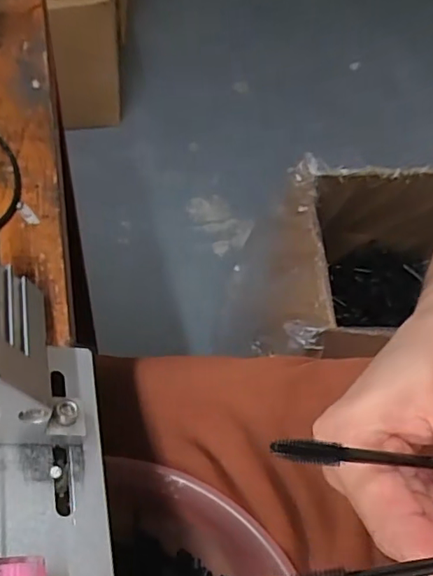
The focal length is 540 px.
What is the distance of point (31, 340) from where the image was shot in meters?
0.233

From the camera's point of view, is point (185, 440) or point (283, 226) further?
point (283, 226)

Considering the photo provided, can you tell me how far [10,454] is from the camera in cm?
23.2

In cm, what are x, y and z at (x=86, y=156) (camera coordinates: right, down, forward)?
(-33.3, -31.4, 146.3)

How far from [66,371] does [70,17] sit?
4.087 feet

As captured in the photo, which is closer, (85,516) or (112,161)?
(85,516)

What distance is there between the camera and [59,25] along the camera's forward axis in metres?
1.348

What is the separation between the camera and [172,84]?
5.761 feet

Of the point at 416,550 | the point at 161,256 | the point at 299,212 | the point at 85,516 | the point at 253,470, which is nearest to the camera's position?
the point at 416,550

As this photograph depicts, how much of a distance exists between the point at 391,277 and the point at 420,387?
788 millimetres

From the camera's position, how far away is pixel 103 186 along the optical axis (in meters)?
1.426

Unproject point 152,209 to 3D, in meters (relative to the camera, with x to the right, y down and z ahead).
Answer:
(-0.163, -0.182, 1.430)

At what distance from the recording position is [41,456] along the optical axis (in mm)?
236

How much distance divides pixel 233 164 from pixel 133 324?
2.188ft

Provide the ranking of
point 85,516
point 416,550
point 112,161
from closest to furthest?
1. point 416,550
2. point 85,516
3. point 112,161

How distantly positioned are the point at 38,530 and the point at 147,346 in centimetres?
95.8

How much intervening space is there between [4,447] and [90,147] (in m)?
1.340

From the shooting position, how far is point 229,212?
4.882 feet

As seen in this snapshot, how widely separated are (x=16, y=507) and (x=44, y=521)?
1.4 centimetres

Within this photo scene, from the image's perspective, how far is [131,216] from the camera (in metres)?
1.396

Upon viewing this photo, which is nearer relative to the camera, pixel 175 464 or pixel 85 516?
pixel 85 516

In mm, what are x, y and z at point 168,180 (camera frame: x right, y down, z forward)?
(-132, -264, 1521)

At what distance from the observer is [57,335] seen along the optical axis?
0.995 ft
